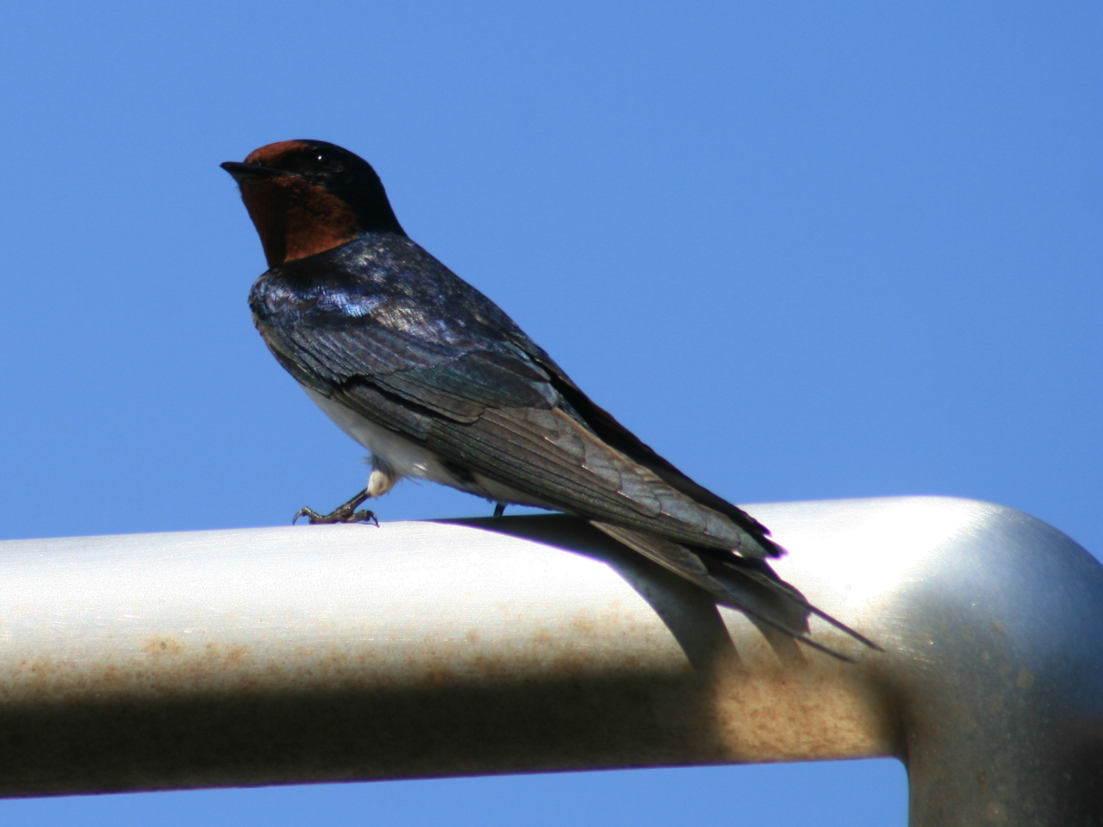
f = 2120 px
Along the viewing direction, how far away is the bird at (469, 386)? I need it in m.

0.412 m

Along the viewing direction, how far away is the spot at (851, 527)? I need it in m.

0.260 m

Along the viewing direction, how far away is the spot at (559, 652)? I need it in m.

0.260 m

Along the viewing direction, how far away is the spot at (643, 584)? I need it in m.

0.265 m

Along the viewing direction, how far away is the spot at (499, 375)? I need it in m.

0.410 m

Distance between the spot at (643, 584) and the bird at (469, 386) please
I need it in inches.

6.0 in

